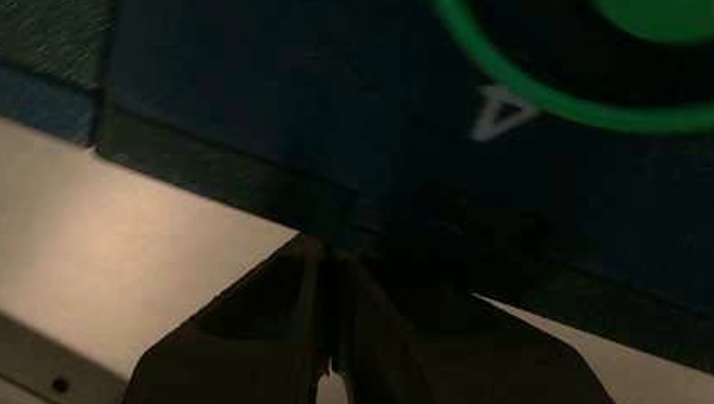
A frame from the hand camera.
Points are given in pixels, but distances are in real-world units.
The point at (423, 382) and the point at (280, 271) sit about 40 mm from each other.
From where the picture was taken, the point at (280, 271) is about 114 mm away.
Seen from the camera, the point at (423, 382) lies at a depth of 81 mm.
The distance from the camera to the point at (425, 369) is 83 mm.
